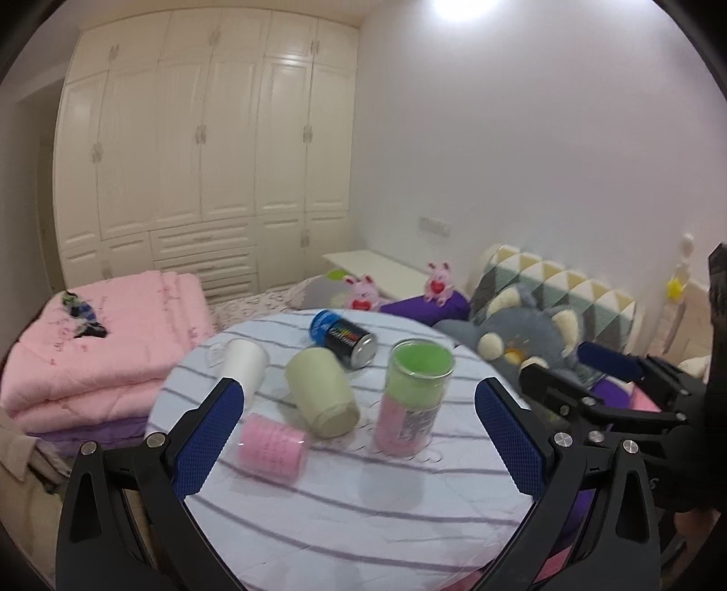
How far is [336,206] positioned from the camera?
2206 millimetres

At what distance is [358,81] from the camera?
5.849 ft

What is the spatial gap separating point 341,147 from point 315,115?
0.35 m

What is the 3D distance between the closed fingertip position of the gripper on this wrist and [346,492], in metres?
0.20

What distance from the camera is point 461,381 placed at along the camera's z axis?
0.42 metres

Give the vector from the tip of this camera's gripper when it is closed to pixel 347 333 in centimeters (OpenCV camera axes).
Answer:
(-1.5, 2.0, 31.2)

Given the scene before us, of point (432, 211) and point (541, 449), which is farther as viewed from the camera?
point (432, 211)

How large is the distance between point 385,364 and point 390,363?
8.11 inches

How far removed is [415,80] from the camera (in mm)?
1342

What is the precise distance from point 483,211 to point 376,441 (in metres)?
1.26

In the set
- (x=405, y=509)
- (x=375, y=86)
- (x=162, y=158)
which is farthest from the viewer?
(x=375, y=86)

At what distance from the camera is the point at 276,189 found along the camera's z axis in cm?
188.5

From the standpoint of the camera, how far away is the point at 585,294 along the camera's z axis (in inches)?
29.41

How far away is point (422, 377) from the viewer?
244mm

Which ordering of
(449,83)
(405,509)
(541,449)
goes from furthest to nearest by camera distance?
1. (449,83)
2. (405,509)
3. (541,449)

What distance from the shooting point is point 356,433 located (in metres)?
0.33

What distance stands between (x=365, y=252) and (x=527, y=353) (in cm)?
147.7

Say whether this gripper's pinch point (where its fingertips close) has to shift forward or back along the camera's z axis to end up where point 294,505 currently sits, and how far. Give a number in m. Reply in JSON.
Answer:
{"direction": "forward", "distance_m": 0.092}

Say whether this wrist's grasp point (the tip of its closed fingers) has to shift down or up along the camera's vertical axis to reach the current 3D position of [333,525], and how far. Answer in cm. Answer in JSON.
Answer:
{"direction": "down", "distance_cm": 18.4}

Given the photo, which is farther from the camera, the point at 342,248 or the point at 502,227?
the point at 342,248

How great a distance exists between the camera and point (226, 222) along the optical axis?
5.850ft

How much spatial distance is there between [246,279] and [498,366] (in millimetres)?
1805

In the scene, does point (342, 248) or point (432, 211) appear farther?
point (342, 248)

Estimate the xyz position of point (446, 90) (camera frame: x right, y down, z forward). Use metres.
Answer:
(0.502, -1.171, 1.195)

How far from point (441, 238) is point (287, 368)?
53.21 inches

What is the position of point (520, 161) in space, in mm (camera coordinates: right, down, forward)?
(736, -619, 990)

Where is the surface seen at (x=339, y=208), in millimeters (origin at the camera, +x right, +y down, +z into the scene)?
(-148, -744, 2229)
